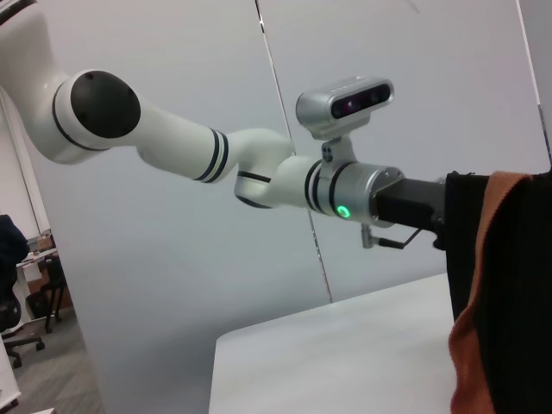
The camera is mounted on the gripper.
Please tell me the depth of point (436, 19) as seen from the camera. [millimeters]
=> 829
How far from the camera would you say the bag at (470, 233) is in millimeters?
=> 376
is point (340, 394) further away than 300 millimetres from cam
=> Yes
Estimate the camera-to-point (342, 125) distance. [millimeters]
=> 491
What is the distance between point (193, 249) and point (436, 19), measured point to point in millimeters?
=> 529
